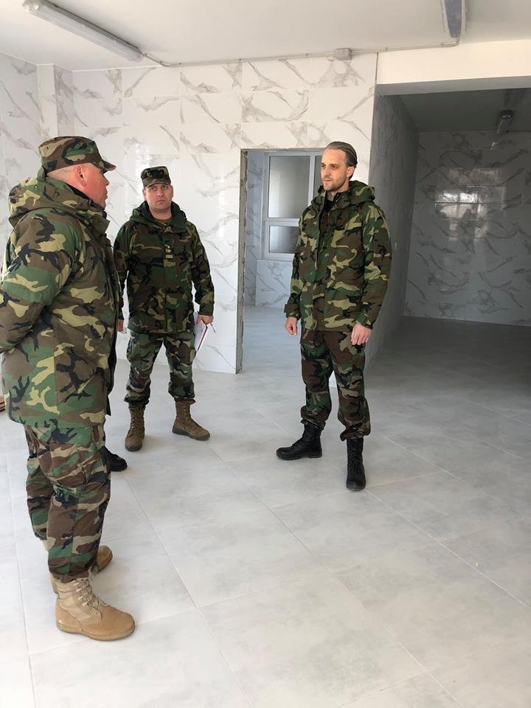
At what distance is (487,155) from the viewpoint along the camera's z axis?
7758 mm

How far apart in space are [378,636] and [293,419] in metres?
2.04

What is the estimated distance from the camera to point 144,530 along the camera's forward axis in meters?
2.40

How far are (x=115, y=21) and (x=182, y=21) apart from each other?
47 centimetres

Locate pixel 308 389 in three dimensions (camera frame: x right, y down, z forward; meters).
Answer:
(0.24, 0.20, 3.04)

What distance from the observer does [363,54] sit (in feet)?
13.6

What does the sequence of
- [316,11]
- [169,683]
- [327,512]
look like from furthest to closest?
1. [316,11]
2. [327,512]
3. [169,683]

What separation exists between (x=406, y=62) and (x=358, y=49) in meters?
0.37

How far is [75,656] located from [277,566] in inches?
31.7

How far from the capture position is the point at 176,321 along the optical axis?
310cm

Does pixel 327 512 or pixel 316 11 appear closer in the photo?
pixel 327 512

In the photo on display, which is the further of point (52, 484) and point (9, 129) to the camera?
point (9, 129)

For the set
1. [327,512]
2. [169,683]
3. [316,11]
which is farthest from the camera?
[316,11]

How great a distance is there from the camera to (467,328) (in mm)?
7566

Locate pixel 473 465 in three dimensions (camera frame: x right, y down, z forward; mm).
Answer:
(1203, 647, 3172)

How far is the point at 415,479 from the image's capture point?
2.97 metres

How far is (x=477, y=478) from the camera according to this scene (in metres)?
3.01

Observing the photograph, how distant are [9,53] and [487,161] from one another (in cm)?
619

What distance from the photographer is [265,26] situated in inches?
142

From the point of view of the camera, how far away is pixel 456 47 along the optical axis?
12.9 feet

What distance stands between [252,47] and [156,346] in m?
2.47

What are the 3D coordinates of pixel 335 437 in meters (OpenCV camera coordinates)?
(0.45, 0.54, 3.51)

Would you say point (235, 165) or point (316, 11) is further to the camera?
point (235, 165)
